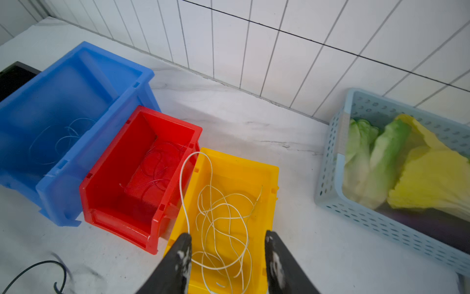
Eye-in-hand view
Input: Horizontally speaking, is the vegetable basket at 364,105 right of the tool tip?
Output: yes
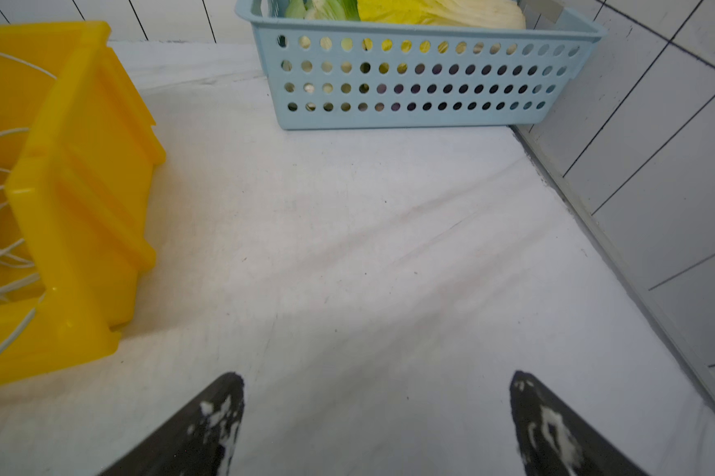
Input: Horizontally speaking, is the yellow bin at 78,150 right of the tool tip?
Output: no
